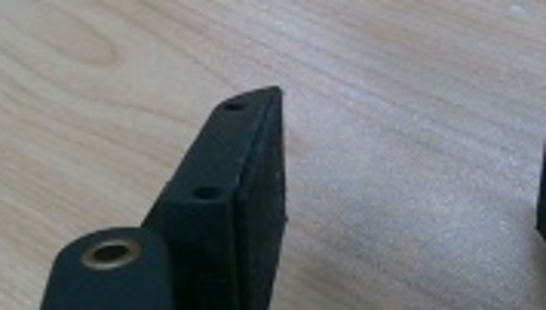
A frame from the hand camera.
* **point (29, 231) depth (from camera) (inches):** 5
* **point (434, 23) depth (from camera) (inches):** 5
* **point (403, 105) depth (from camera) (inches):** 5
* **point (510, 222) depth (from camera) (inches):** 4
* **point (19, 87) depth (from camera) (inches):** 6
* **point (237, 87) depth (from camera) (inches):** 5
